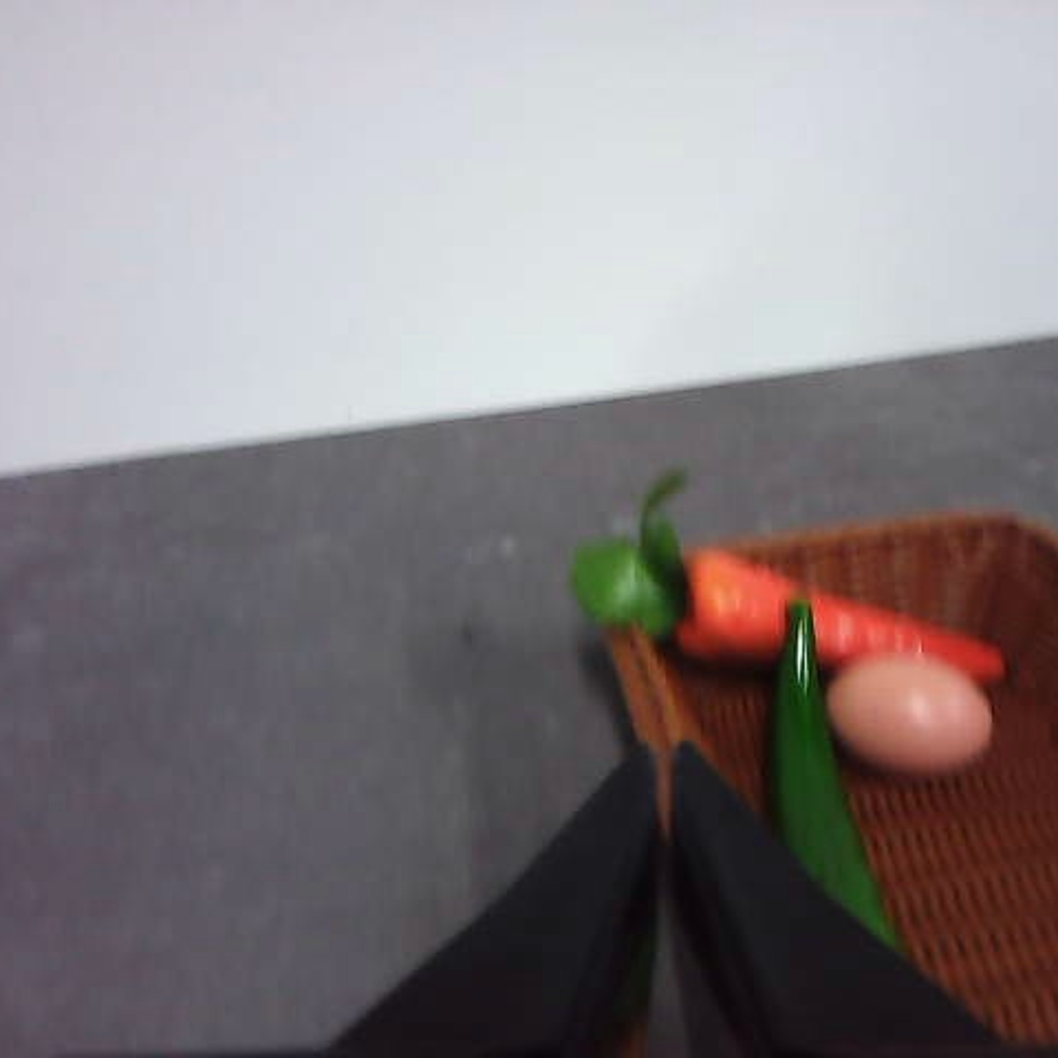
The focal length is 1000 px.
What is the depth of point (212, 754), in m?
0.419
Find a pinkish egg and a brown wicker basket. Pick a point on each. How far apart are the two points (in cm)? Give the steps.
Pinkish egg: pixel (911, 710), depth ≈ 35.5 cm
Brown wicker basket: pixel (1045, 884), depth ≈ 33.0 cm
Offset in the image plane ≈ 6.5 cm
Depth offset = 35.5 − 33.0 = 2.5 cm
Distance = √(offset in the image plane² + depth offset²) = √(6.5² + 2.5²) = 7.0 cm
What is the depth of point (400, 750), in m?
0.418
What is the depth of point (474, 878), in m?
0.356
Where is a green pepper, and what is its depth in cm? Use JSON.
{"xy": [818, 781], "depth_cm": 33.7}
